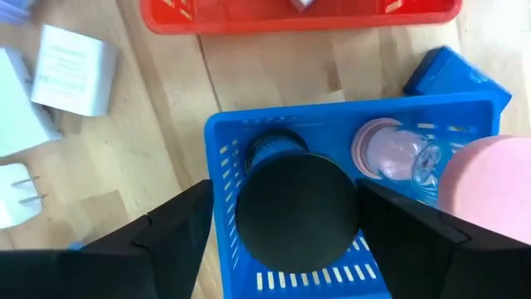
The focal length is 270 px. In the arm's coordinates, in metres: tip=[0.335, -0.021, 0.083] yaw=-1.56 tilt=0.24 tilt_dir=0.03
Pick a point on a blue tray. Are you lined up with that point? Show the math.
Blue tray: pixel (225, 167)
Going straight down, the gripper lands at: (290, 193)
Error right in the image ≈ -0.032 m
Error up in the image ≈ 0.003 m
Image right, in the arm's axes = (cos(yaw), sin(yaw)) = (cos(-1.56), sin(-1.56)) = (0.011, -1.000)
Image up, in the arm's axes = (-sin(yaw), cos(yaw)) = (1.000, 0.011)
Move = error right × image right + error up × image up = -0.032 × (0.011, -1.000) + 0.003 × (1.000, 0.011) = (0.003, 0.032) m
New position = tip + move = (0.335, -0.021) + (0.003, 0.032) = (0.338, 0.011) m
Distance to move = √(0.003² + 0.032²) = 0.032 m
Lined up (within 0.02 m)? 0.032 ≥ 0.02, so no
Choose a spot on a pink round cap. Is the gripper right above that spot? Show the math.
Pink round cap: pixel (489, 191)
Going straight down, the gripper lands at: (290, 193)
Error right in the image ≈ 0.074 m
Error up in the image ≈ 0.003 m
Image right, in the arm's axes = (cos(yaw), sin(yaw)) = (cos(-1.56), sin(-1.56)) = (0.011, -1.000)
Image up, in the arm's axes = (-sin(yaw), cos(yaw)) = (1.000, 0.011)
Move = error right × image right + error up × image up = 0.074 × (0.011, -1.000) + 0.003 × (1.000, 0.011) = (0.004, -0.074) m
New position = tip + move = (0.335, -0.021) + (0.004, -0.074) = (0.339, -0.095) m
Distance to move = √(0.004² + (-0.074)²) = 0.074 m
Lined up (within 0.02 m)? 0.074 ≥ 0.02, so no
